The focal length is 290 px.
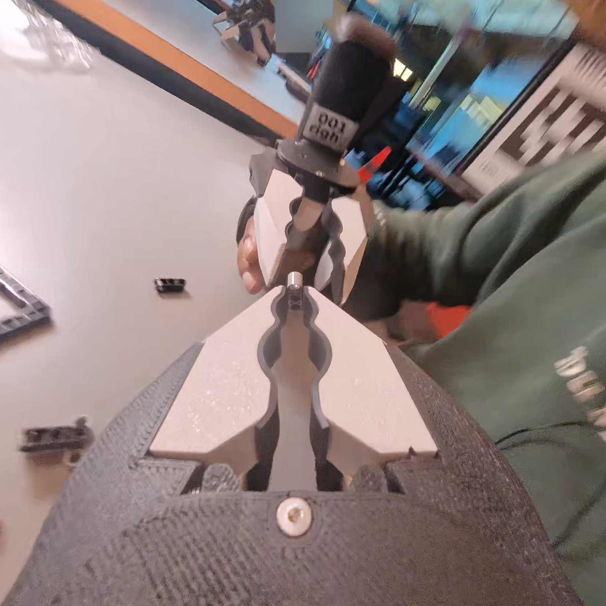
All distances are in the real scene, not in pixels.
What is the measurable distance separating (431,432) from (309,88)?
1.208m

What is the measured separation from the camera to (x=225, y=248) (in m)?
0.306

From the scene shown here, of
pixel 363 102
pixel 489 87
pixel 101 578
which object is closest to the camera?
pixel 101 578

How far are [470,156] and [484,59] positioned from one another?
5600 mm

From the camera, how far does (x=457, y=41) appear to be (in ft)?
15.367

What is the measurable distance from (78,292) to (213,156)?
13.21 inches

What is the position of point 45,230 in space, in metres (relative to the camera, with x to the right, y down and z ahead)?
(-0.185, -0.052, 0.208)

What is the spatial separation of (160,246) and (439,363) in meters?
0.286

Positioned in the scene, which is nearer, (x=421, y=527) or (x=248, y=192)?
(x=421, y=527)

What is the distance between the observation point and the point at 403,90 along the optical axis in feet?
4.199

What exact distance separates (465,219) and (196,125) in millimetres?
436

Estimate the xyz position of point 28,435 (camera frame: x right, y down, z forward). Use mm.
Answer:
(-116, 56, 118)

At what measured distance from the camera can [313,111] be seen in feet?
0.772

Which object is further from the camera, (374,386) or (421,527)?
(374,386)

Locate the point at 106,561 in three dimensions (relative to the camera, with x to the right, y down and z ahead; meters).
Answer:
(-0.030, 0.040, 0.042)

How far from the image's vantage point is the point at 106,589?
0.040 metres

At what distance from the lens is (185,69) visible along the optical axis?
51.2 centimetres

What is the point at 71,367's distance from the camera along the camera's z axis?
0.156m

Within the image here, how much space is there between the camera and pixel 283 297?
0.405 feet

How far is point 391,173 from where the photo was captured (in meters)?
3.766

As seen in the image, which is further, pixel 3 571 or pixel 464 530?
pixel 3 571

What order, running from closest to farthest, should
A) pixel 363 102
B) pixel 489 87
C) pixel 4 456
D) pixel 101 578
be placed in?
1. pixel 101 578
2. pixel 4 456
3. pixel 363 102
4. pixel 489 87

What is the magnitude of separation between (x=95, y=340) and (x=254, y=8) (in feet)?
3.890
